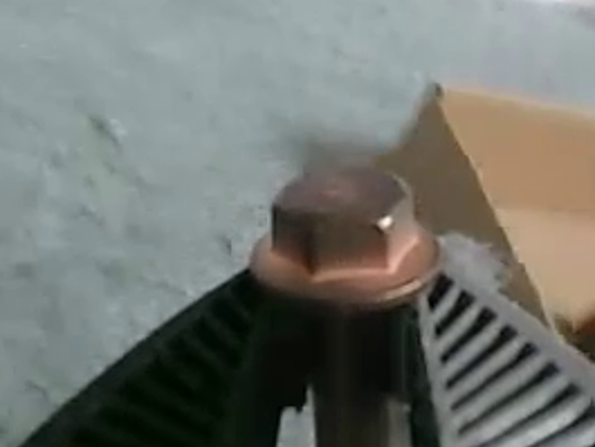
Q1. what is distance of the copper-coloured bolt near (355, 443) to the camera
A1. Approximately 0.127 m

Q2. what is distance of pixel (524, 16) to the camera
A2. Approximately 0.549 m

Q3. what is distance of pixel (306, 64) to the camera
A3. Approximately 0.420 m

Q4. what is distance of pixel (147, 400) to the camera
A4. Approximately 0.104 m

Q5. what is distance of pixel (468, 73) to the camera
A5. Approximately 0.470 m

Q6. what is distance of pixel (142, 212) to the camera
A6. Approximately 0.314 m

